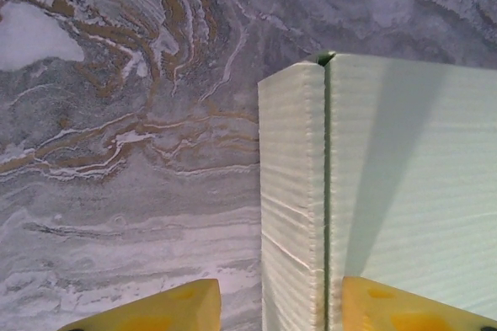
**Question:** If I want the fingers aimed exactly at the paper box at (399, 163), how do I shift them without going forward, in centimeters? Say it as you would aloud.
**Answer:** four centimetres right, three centimetres up

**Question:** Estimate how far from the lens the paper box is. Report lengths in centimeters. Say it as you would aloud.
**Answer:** ten centimetres

